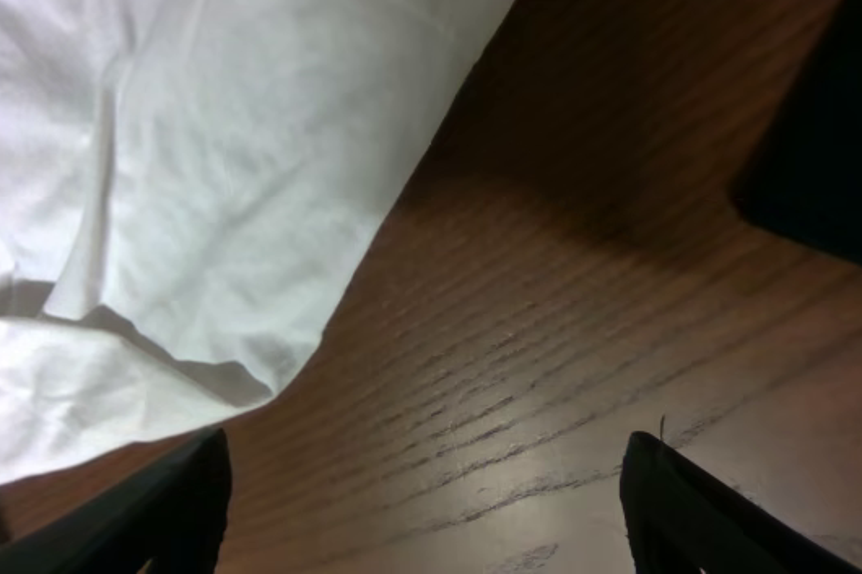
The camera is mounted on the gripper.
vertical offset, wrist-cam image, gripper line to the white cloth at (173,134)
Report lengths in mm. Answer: up 43 mm
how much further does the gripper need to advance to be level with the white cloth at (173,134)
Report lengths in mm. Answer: around 106 mm
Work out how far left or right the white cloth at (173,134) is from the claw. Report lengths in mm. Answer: left 85 mm
